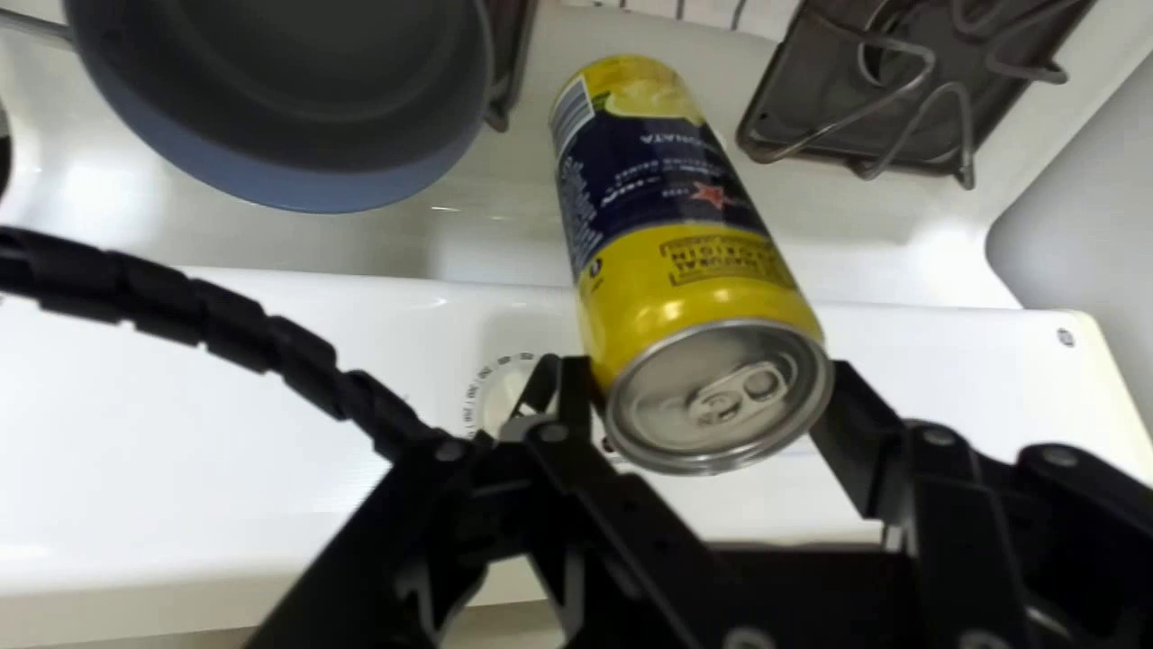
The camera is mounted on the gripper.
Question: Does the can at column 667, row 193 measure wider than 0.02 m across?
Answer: Yep

